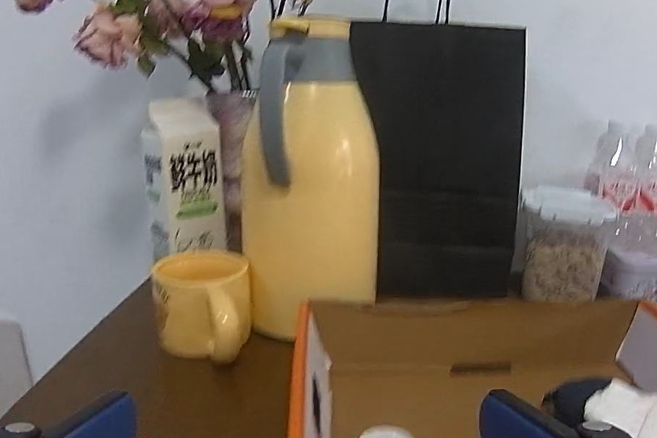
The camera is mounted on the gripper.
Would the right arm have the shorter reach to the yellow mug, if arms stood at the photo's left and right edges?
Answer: No
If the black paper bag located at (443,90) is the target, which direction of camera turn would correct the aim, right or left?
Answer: Right
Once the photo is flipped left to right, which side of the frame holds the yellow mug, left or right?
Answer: Right
